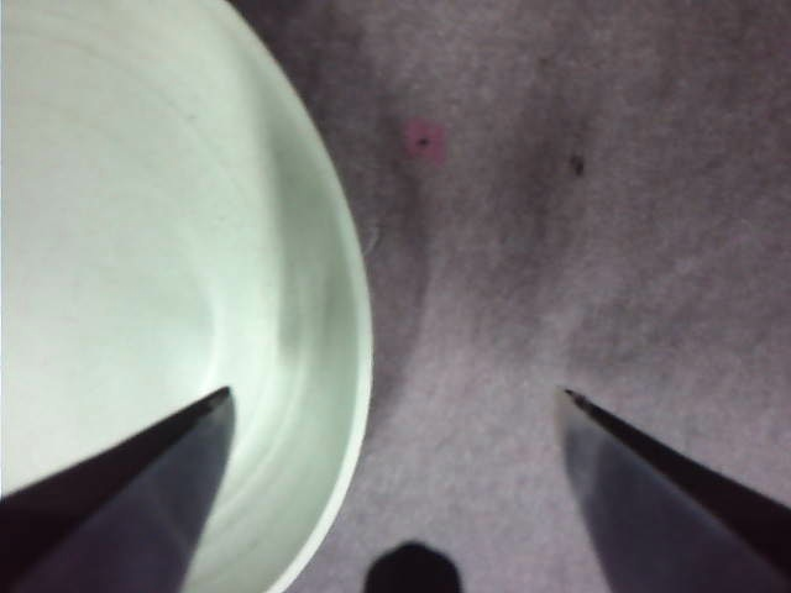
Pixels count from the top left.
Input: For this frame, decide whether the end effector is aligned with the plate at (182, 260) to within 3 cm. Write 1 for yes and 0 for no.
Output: 0
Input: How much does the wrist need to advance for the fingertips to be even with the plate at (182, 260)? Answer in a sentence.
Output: Looking down the gripper's axis, the fingertips are behind the plate at (182, 260) by 3.2 cm.
